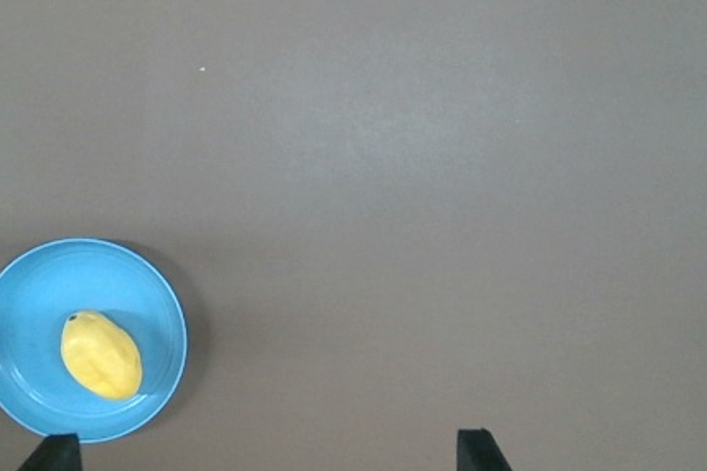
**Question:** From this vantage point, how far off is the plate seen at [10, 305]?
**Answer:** 60.7 centimeters.

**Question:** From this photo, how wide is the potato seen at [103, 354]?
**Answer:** 6.0 centimeters.

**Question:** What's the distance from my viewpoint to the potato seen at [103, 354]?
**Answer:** 57.1 centimeters.

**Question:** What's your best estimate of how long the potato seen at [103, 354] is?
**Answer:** 9.0 centimeters.

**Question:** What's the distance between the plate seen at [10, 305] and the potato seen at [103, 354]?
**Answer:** 11.4 centimeters.

